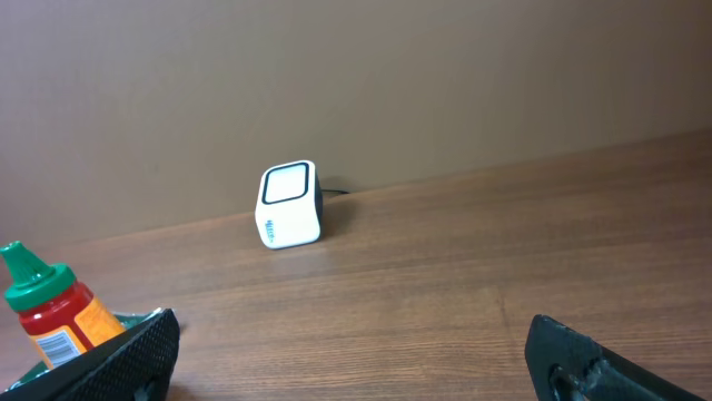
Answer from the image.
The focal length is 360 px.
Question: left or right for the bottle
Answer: Left.

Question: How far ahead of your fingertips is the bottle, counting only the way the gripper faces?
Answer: 127 mm.

